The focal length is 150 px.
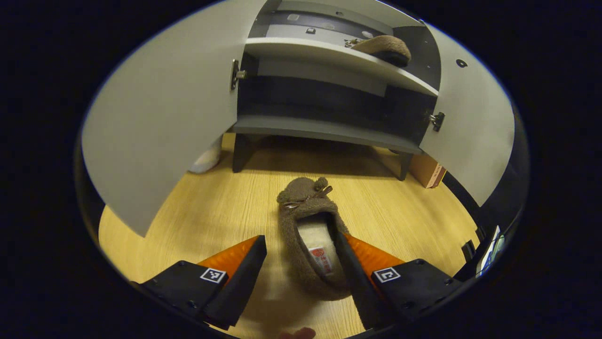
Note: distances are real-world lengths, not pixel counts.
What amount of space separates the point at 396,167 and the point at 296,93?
44.6 cm

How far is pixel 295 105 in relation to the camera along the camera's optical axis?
1.433 feet

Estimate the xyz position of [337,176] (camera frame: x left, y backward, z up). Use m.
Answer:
(-0.095, -0.366, -0.012)

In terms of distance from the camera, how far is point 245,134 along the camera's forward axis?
311 mm

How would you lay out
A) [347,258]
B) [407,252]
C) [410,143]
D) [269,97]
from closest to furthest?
[347,258], [407,252], [410,143], [269,97]

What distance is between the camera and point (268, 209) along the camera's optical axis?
10.24 inches

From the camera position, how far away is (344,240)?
0.13 m

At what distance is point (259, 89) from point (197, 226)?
467 mm

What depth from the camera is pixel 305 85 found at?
1.371 feet

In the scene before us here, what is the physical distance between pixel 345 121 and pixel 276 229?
1.097ft

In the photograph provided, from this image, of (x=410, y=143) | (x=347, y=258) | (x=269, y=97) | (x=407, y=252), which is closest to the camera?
(x=347, y=258)

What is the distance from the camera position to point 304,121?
311 millimetres

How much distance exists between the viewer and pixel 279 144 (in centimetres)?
46.1

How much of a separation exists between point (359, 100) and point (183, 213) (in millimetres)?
630

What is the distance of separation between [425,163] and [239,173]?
1.822ft

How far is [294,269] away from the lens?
0.572ft

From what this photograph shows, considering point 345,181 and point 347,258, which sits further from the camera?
point 345,181

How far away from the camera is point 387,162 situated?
0.47 meters

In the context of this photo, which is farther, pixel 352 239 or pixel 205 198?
pixel 205 198

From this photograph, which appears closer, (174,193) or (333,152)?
(174,193)

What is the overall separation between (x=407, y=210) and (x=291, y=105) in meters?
0.48

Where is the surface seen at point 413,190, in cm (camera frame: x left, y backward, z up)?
(-34.3, -35.7, -6.3)

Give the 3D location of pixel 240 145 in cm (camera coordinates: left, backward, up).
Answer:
(13.2, -31.1, 6.7)
